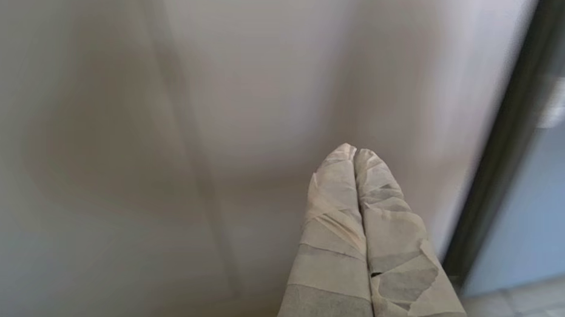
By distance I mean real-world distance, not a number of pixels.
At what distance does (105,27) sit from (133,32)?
3.1cm

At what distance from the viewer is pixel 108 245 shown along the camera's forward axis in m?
0.78

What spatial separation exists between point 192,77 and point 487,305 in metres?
0.95

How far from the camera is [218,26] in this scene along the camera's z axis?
541 millimetres

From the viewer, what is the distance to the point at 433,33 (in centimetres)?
58.9

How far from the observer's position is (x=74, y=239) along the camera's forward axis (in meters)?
0.75

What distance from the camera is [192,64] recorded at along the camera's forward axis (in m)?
0.57

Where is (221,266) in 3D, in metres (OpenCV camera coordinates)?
(-0.135, 0.237, 0.887)

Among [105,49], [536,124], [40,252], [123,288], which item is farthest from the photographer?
[123,288]

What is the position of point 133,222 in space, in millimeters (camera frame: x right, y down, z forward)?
(-272, 118, 754)

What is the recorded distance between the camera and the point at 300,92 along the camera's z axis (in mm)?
625

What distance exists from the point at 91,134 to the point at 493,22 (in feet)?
2.04

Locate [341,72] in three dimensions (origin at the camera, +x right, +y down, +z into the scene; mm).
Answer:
(90, -130, 612)

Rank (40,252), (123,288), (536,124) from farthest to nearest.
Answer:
(123,288)
(40,252)
(536,124)

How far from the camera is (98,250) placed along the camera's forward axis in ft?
2.57

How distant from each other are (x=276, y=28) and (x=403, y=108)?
0.26 m

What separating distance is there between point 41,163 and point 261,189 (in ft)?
1.13

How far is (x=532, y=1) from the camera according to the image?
23.54 inches

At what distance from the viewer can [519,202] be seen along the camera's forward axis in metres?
0.77

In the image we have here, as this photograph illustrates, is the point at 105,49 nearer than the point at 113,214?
Yes

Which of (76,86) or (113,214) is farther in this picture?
(113,214)

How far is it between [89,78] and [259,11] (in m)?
0.24

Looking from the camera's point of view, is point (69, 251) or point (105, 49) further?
point (69, 251)
